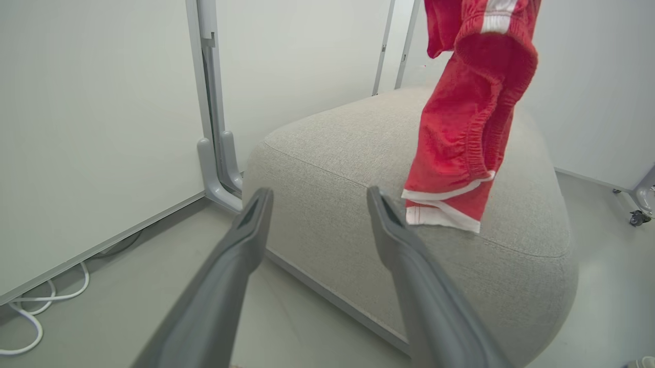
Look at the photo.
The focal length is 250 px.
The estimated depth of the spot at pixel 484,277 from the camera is 0.294 m.
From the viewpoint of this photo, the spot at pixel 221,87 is 0.682 m away.
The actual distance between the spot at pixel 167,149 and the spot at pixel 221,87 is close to 0.220 m.
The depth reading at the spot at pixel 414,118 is 0.574 m.
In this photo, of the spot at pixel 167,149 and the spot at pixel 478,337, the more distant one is the spot at pixel 167,149.
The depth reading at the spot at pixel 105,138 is 0.492 m.
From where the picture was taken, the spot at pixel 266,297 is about 0.570 m away.
